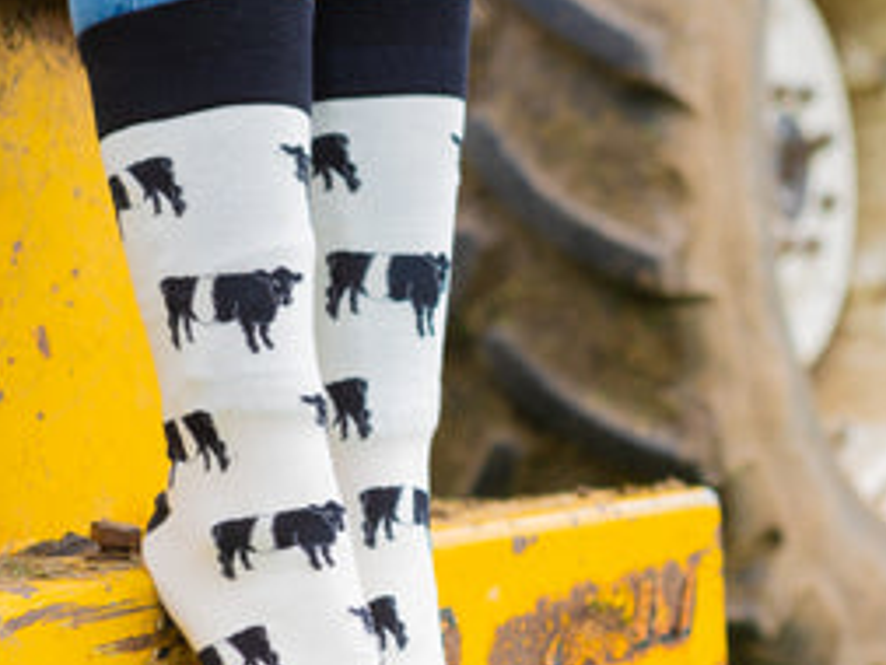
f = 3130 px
Distance between the spot at (688, 22) and the black sock cuff at (201, 57) please
I need it in meters. A rough figure will do.
=> 1.1 m
How far from the camera would you say the black sock cuff at (201, 57) is, in meters? A rough figure will do.
=> 1.6 m
I want to know how far the cow patterned sock at (250, 407) is from the camera. I need it in meters. A rough figure will do.
=> 1.6 m
Quick one: the spot at (264, 138) or the spot at (457, 453), which is farther out from the camera?
=> the spot at (457, 453)
Would you say the spot at (688, 22) sits under 1 m away from the camera? Return a boolean.
=> false
